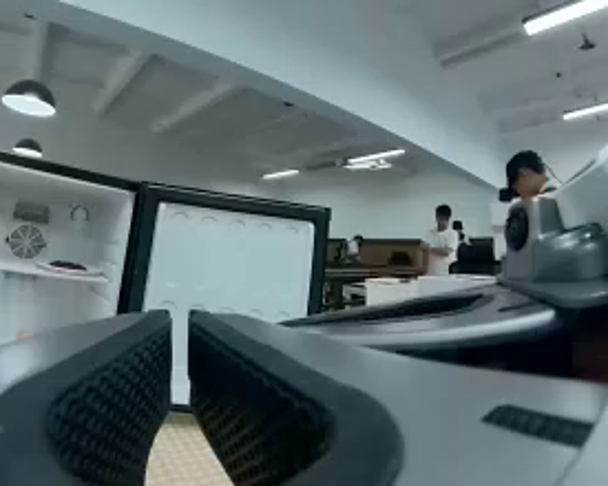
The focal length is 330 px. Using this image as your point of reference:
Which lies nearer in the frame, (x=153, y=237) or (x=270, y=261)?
(x=153, y=237)

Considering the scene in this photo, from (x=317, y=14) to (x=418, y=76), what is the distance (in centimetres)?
165.0

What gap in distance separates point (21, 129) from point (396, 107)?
16.698 feet

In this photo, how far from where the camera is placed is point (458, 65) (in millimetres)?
3844

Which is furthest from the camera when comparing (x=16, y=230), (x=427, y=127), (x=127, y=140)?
(x=127, y=140)

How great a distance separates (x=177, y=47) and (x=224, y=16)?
0.41 m

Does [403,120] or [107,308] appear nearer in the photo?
[107,308]

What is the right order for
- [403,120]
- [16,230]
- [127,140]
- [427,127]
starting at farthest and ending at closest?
[127,140]
[427,127]
[403,120]
[16,230]

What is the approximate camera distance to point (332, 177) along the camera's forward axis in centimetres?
569.2

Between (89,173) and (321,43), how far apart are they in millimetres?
2325

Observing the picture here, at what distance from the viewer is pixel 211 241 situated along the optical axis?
0.67 meters

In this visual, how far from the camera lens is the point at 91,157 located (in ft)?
13.30

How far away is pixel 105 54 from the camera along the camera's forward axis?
2940 mm

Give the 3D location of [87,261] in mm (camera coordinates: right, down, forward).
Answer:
(-528, 75, 736)

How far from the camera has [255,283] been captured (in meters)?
0.72

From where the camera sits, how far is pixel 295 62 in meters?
2.11

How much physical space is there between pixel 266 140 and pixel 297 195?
102.5 centimetres

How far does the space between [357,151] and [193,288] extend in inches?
197.49

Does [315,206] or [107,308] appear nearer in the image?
[107,308]

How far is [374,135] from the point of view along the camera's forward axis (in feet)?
10.28

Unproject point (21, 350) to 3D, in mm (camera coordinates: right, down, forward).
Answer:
(-68, 33, 67)

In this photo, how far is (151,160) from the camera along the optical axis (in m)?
4.51

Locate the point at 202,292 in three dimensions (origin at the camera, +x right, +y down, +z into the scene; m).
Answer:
(-0.197, 0.106, 0.671)
